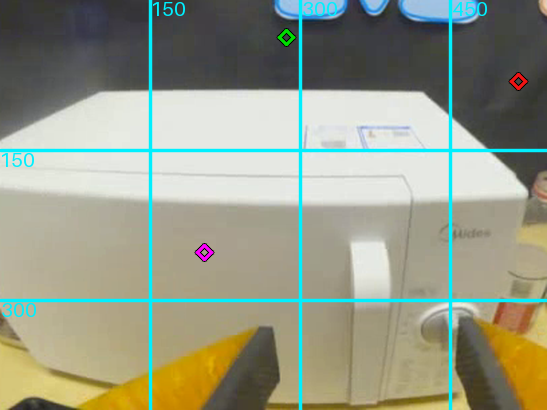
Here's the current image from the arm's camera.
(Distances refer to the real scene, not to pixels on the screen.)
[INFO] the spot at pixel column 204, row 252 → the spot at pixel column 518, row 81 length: 739 mm
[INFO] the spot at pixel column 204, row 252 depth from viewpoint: 265 mm
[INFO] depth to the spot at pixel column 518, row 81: 699 mm
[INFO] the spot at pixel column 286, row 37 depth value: 690 mm
